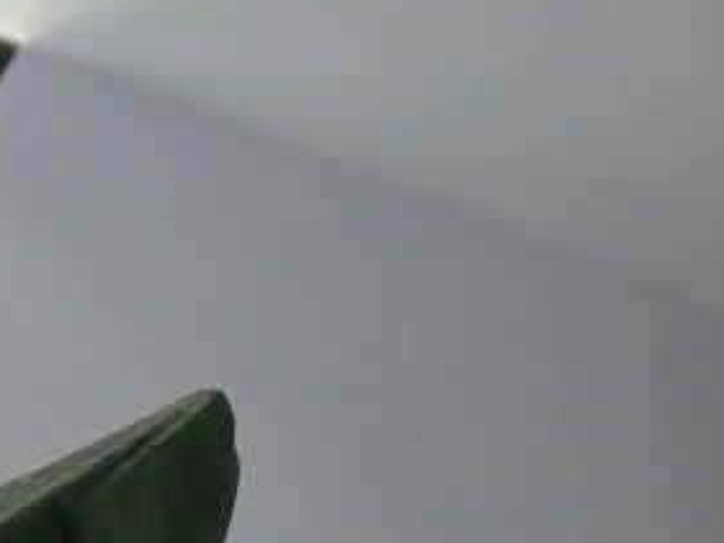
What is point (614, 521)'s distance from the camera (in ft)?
3.081

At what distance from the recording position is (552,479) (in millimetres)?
947

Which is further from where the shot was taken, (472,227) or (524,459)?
(472,227)

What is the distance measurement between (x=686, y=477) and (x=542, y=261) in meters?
0.264

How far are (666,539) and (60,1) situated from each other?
2.453 feet

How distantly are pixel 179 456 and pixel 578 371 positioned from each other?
0.900m

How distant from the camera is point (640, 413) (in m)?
0.984

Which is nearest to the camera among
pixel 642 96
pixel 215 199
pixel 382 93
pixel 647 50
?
pixel 647 50

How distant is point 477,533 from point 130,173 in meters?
0.470

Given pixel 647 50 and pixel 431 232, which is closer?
pixel 647 50

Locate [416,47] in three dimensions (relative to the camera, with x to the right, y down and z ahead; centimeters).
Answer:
(4.7, -18.6, 85.3)

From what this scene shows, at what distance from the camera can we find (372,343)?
0.979 meters

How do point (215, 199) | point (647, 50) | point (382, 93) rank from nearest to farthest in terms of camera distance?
point (647, 50) → point (382, 93) → point (215, 199)

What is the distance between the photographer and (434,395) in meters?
0.966

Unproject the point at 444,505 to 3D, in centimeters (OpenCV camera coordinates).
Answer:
(7.6, 21.5, 92.7)

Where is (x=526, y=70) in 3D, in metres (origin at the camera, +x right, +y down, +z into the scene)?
(0.135, -0.164, 0.824)

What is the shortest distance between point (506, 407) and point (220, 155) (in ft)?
1.218

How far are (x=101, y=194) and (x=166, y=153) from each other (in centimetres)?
7.2

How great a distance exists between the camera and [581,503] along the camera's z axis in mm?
942

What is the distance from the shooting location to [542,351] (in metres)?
0.998

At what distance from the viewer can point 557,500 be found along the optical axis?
37.03 inches

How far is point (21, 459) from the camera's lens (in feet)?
2.967
